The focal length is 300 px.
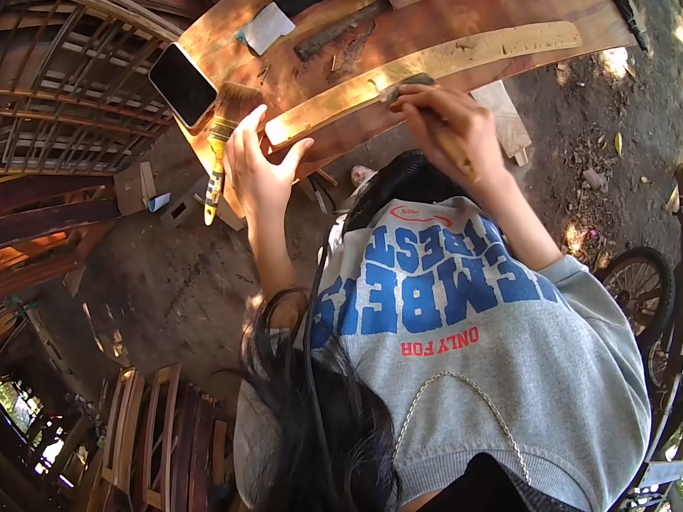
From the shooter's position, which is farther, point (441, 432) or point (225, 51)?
point (225, 51)

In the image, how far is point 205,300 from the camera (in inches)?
63.30

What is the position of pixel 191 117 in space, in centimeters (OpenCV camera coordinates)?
(-22.9, -21.1, 37.0)

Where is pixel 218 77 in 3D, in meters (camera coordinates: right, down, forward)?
(-0.186, -0.263, 0.350)

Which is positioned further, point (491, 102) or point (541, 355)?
point (491, 102)

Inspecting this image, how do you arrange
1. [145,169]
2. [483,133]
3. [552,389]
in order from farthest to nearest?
[145,169], [483,133], [552,389]

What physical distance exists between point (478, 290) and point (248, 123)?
29.2 cm

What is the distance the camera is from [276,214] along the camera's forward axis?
13.28 inches

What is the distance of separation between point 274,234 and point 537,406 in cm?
31.2

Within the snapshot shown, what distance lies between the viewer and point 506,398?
0.15 metres

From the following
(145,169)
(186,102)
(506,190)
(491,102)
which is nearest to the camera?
(506,190)

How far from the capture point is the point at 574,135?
95.8 centimetres

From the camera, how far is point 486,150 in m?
0.24

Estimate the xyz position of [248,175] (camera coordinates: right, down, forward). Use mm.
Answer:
(-104, -90, 310)

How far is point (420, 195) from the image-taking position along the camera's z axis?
0.36 m

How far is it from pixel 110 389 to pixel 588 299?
384.0cm

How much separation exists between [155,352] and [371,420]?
99.81 inches

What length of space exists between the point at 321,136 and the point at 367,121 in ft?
0.21

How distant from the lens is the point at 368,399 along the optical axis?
0.17 m

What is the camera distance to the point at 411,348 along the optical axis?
0.21m

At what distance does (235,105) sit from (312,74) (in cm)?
11.2

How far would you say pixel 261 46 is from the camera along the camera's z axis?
0.32 metres

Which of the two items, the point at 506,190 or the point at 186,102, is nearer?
the point at 506,190
